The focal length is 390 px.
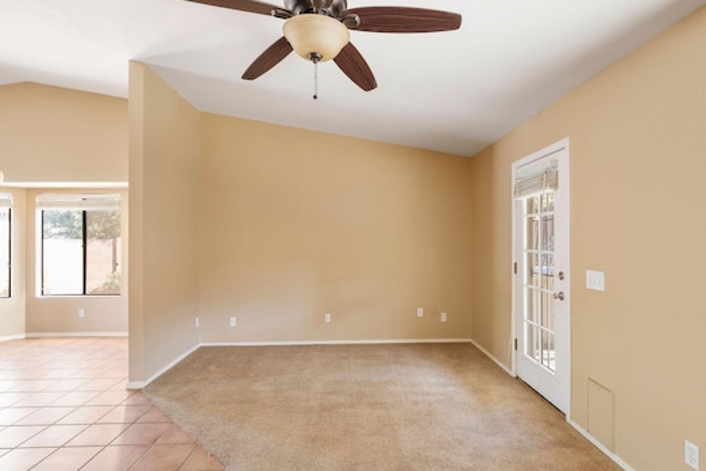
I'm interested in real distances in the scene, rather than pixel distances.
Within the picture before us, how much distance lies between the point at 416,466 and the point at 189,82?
13.0 ft

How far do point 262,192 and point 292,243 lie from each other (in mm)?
768

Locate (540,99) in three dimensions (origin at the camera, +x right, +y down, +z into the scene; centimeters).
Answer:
(148, -107, 310)

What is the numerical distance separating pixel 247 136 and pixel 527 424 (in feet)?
14.3

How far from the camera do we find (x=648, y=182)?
83.8 inches

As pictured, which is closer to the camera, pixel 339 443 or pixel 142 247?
pixel 339 443

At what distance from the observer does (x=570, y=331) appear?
2.84 m

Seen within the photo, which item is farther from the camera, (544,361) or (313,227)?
(313,227)

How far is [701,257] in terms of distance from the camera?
5.92 feet

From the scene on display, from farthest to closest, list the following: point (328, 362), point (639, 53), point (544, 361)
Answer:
point (328, 362)
point (544, 361)
point (639, 53)

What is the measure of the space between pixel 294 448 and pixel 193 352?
2649 mm

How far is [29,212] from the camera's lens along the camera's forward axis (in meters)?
5.66

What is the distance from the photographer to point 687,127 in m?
1.88

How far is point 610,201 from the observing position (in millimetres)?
2437

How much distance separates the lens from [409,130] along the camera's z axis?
453 cm

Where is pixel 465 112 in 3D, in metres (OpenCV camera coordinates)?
(1.05, -1.15, 3.68)

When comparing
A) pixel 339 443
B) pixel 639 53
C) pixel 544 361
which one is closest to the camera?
pixel 639 53

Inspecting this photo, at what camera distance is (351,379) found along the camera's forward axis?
149 inches

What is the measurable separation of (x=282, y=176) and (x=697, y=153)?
13.7ft

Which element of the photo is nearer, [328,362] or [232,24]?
[232,24]

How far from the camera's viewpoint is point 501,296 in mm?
4236

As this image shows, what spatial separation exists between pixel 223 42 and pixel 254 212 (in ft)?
7.76

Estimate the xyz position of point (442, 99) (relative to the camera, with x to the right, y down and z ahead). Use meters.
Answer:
(0.78, -1.19, 3.45)
